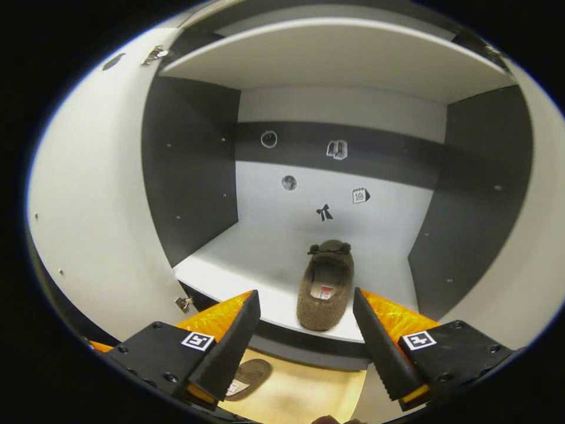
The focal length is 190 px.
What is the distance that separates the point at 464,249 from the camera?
5.90 inches

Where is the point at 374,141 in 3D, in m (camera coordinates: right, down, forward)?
(0.187, -0.171, 0.335)

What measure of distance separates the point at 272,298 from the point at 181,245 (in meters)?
0.229

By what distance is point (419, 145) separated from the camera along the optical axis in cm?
29.3

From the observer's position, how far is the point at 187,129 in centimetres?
30.3

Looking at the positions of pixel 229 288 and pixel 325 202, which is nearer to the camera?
pixel 229 288

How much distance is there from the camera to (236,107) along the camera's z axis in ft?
1.349

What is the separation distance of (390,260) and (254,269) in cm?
32.2

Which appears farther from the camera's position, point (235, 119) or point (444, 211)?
point (235, 119)

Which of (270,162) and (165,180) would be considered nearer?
(165,180)

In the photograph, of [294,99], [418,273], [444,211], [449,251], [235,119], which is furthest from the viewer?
[235,119]

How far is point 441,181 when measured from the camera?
270 mm

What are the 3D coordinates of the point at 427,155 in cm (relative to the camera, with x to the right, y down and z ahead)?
(30.1, -14.0, 29.3)

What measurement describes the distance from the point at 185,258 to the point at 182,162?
237 millimetres

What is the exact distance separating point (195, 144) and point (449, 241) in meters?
0.505

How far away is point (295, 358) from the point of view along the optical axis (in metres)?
0.305

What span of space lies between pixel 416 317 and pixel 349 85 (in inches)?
17.52

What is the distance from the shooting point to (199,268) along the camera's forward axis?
35.8 centimetres

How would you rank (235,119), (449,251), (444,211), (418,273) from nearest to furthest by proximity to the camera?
(449,251)
(444,211)
(418,273)
(235,119)

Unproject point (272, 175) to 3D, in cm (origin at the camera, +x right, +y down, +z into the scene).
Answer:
(-2.6, -10.5, 46.4)

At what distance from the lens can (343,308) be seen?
224 mm

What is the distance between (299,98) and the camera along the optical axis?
35.7cm

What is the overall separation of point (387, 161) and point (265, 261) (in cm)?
36.0
